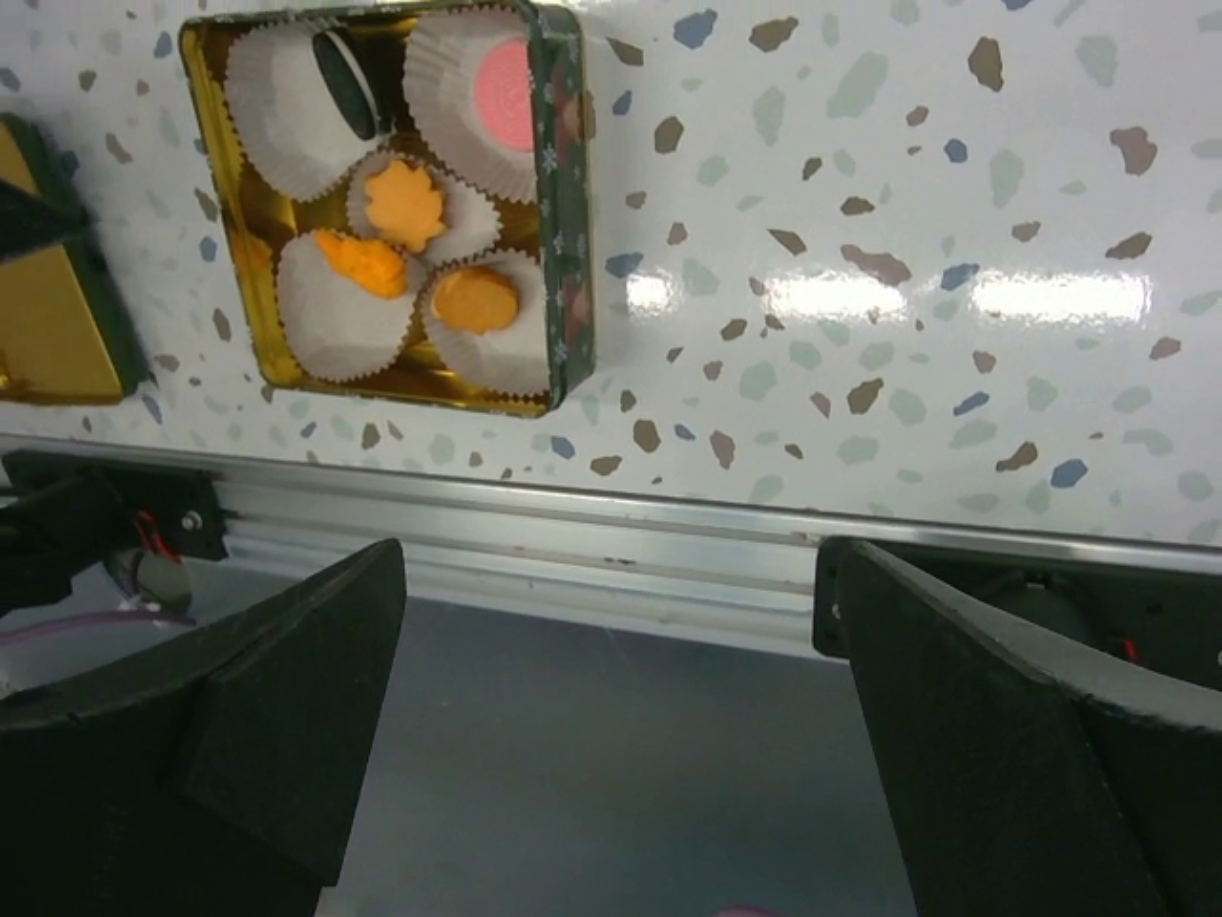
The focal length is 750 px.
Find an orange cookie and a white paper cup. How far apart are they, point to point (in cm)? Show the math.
Orange cookie: pixel (472, 300), depth ≈ 36.0 cm
White paper cup: pixel (346, 333), depth ≈ 41.5 cm
Gap across the image ≈ 8.2 cm
Depth gap = 41.5 - 36.0 = 5.5 cm
Straight-line distance = sqrt(gap across the image^2 + depth gap^2) = sqrt(8.2^2 + 5.5^2) = 9.9 cm
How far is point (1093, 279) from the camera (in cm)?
29.9
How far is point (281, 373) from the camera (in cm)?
39.7
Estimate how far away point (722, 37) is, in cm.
30.4
